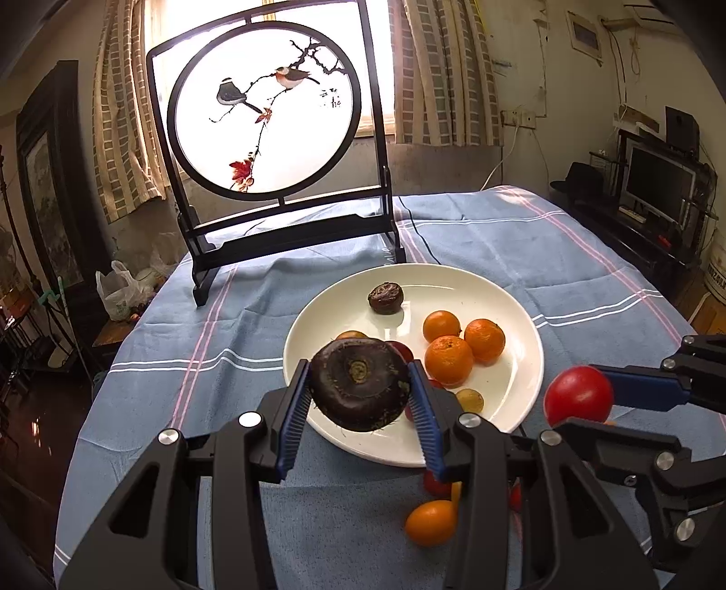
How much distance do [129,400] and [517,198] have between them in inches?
34.69

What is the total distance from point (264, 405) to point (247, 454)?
0.087ft

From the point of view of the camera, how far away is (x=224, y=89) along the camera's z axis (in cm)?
28.7

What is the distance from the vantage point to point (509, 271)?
1.257 ft

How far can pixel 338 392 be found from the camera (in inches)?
3.97

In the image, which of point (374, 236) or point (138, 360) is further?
point (374, 236)

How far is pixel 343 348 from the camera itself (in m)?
0.114

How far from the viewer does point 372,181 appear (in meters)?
1.085

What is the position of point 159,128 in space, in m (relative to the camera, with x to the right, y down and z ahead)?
(-0.313, -0.267, 0.292)

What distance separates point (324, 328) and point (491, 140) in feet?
3.166

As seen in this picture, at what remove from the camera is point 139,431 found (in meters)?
0.217

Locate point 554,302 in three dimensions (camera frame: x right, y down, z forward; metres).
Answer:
(0.269, 0.005, 0.317)

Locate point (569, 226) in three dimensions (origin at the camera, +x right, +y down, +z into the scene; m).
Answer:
(0.449, -0.153, 0.456)

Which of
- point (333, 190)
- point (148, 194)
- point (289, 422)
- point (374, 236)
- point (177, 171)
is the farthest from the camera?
point (333, 190)

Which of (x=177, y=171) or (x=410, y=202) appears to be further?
(x=410, y=202)

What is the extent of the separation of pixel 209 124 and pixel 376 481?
48.5cm

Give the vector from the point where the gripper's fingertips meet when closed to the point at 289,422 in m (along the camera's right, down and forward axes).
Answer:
(-0.022, 0.004, -0.051)

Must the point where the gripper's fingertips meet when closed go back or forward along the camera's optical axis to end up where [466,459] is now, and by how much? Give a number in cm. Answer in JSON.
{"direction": "back", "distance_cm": 6.7}

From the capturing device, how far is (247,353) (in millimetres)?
308

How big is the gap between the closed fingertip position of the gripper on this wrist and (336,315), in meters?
0.199

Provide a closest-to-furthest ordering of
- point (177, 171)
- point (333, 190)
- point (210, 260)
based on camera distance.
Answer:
point (177, 171), point (210, 260), point (333, 190)

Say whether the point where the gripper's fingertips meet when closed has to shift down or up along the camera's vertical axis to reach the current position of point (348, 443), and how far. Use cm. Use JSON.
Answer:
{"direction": "down", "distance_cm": 7.2}

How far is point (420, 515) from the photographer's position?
138mm

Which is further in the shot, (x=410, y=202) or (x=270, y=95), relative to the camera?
(x=410, y=202)

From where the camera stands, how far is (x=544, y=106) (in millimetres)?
846

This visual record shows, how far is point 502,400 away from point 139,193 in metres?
1.208

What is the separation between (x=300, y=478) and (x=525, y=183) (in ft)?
4.541
